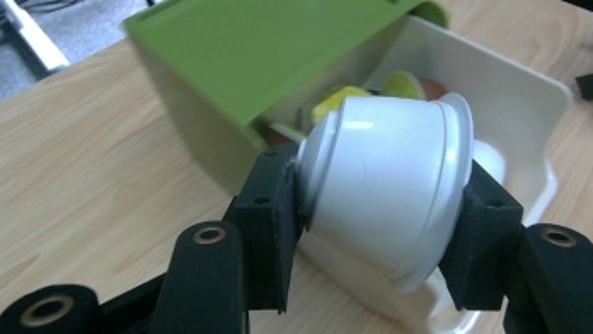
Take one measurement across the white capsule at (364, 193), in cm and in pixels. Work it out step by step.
Physical size ≈ 3.6 cm
Edges: (304, 193), (462, 193)
Apparent size = 462 − 304 = 158 px
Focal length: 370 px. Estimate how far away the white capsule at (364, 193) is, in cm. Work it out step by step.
Depth = focal length × physical size / apparent size = 370 × 3.6 / 158 = 8.4 cm
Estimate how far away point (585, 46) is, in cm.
38.9
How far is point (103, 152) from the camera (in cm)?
32.6
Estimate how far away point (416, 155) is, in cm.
8.3
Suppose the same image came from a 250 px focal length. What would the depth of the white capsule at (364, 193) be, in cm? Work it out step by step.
Depth = focal length × physical size / apparent size = 250 × 3.6 / 158 = 5.7 cm
